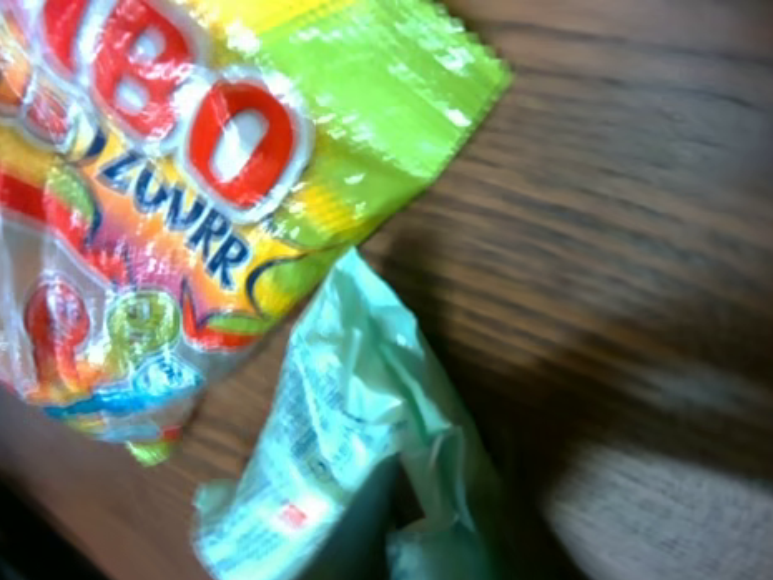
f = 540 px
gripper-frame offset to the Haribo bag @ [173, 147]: left by 5 centimeters, up by 6 centimeters, forward by 2 centimeters
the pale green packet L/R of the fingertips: left
